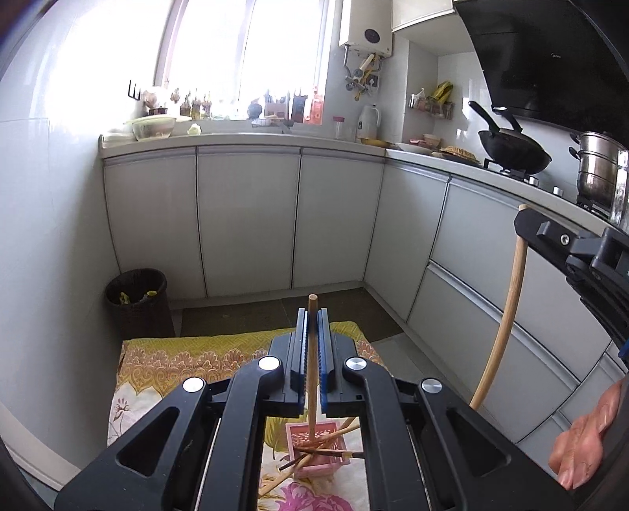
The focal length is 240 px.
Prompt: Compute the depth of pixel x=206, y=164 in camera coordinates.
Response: about 77.7 cm

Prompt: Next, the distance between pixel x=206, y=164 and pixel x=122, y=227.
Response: about 43.2 cm

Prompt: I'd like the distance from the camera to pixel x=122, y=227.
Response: about 73.6 cm

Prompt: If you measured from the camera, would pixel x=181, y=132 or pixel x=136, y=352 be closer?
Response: pixel x=136, y=352

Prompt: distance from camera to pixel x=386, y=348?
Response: about 97.3 cm

